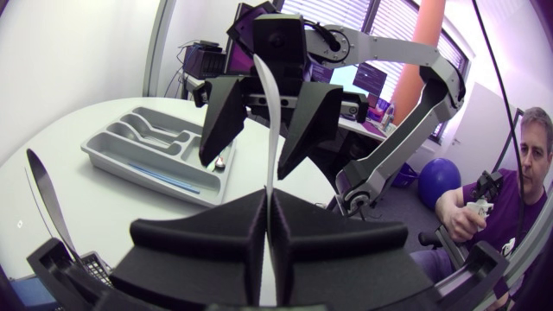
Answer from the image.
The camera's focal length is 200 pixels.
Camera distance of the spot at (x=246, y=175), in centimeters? 50.5 cm, roughly.
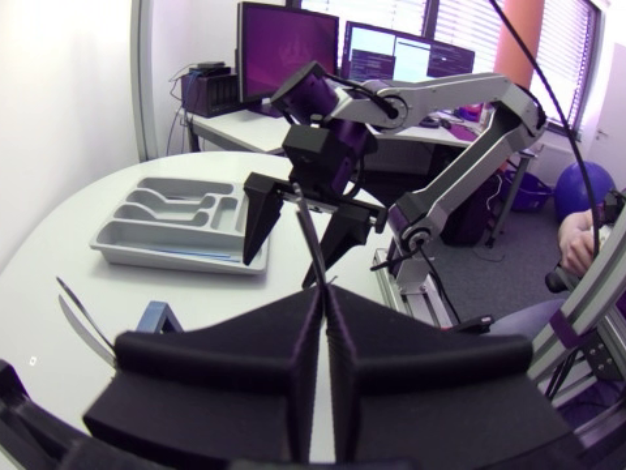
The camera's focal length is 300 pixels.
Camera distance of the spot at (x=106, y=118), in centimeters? 87.1 cm, roughly.
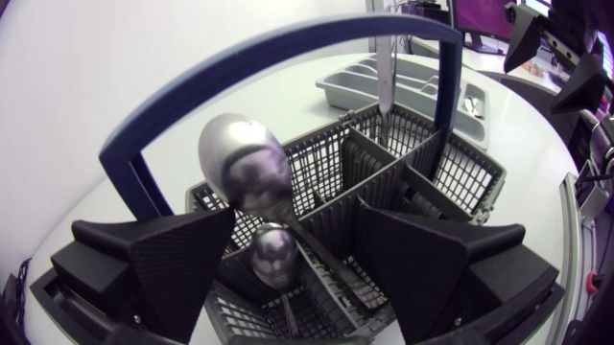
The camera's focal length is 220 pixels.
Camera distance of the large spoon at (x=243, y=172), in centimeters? 9.4 cm, roughly.
